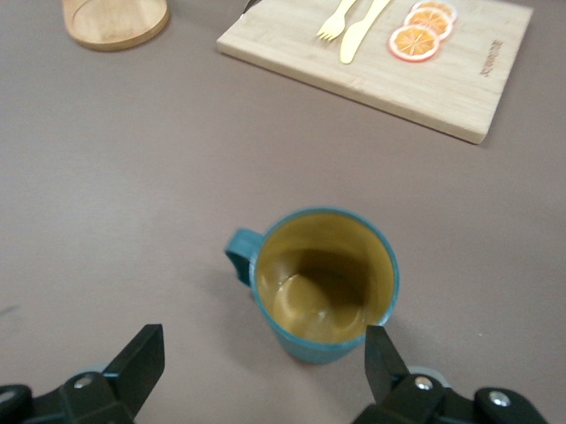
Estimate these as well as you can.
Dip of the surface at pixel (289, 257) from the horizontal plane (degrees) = 83
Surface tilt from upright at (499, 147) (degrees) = 90
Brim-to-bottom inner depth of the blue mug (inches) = 3
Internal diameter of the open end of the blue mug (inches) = 3
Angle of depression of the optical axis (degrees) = 61
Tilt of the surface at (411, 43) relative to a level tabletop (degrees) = 6
